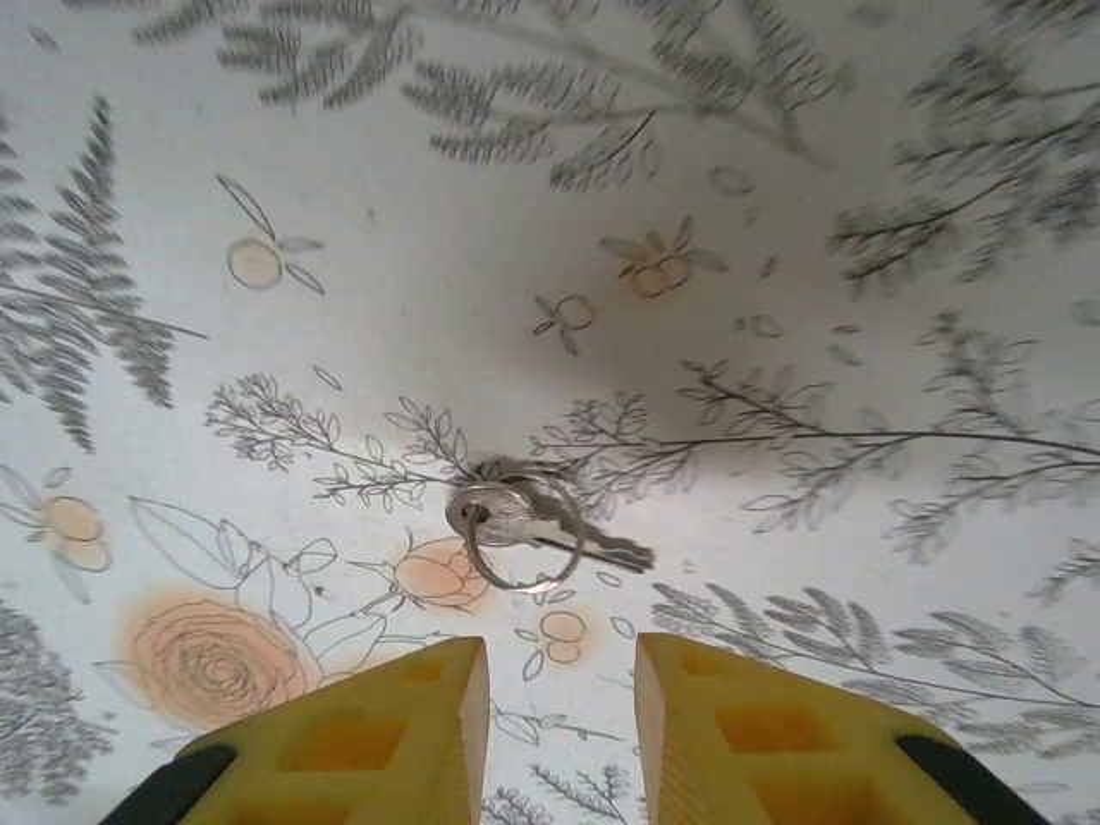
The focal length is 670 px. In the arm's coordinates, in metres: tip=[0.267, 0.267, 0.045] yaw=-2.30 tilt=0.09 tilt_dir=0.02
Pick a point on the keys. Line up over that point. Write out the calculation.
Keys: pixel (516, 525)
Where the gripper would land: (571, 535)
Error right in the image ≈ -0.010 m
Error up in the image ≈ 0.003 m
Image right, in the arm's axes = (cos(yaw), sin(yaw)) = (cos(-2.30), sin(-2.30)) = (-0.666, -0.746)
Image up, in the arm's axes = (-sin(yaw), cos(yaw)) = (0.746, -0.666)
Move = error right · image right + error up · image up = -0.010 · (-0.666, -0.746) + 0.003 · (0.746, -0.666) = (0.009, 0.005) m
Target = tip + move = (0.267, 0.267) + (0.009, 0.005) = (0.276, 0.272) m
Length of the move = √(0.009² + 0.005²) = 0.010 m
Lined up before moving (within 0.02 m)? 0.010 < 0.02, so yes
